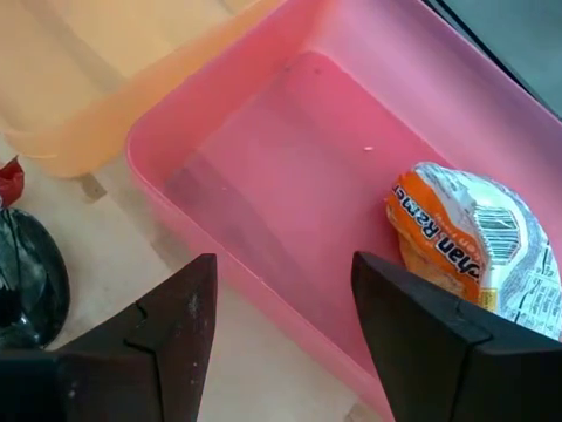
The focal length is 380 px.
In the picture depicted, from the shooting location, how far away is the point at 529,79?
181.1 centimetres

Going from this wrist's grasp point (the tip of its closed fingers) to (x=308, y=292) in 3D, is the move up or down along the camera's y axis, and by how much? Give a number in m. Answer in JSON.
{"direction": "down", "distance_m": 0.028}

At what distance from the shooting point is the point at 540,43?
1911 millimetres

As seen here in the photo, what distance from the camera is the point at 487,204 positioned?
0.649 feet

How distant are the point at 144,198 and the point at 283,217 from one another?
80 millimetres

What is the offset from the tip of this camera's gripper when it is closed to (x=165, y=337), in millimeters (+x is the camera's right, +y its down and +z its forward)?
(-22, 3, -48)

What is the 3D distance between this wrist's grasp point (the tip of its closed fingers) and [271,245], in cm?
11.0

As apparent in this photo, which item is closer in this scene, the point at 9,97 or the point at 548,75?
the point at 9,97

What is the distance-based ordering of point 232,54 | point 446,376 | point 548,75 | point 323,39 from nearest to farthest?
point 446,376
point 232,54
point 323,39
point 548,75

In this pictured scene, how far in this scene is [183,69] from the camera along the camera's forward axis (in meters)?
0.235

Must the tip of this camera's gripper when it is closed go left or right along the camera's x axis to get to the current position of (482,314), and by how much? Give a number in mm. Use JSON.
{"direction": "right", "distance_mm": 33}

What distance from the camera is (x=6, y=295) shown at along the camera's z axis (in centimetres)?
15.5

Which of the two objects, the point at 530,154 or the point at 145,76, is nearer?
the point at 145,76

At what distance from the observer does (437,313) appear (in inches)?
2.79

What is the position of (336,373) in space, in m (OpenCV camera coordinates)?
(0.030, 0.088, 0.209)

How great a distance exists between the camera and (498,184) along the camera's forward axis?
0.222 m

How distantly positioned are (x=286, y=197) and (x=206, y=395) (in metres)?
0.116

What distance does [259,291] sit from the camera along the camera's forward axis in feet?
0.668

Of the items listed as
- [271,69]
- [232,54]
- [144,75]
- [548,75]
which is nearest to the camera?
[232,54]

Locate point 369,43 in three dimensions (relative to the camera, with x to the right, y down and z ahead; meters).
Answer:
(0.064, -0.122, 0.281)

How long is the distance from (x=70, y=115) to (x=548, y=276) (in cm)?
26.9

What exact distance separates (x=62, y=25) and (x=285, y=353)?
232 millimetres

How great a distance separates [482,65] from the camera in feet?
0.779

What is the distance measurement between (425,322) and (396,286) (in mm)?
13

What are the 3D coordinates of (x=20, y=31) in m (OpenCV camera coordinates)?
(-0.152, -0.105, 0.210)

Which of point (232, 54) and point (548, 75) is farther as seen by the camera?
point (548, 75)

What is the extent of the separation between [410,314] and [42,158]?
0.188 meters
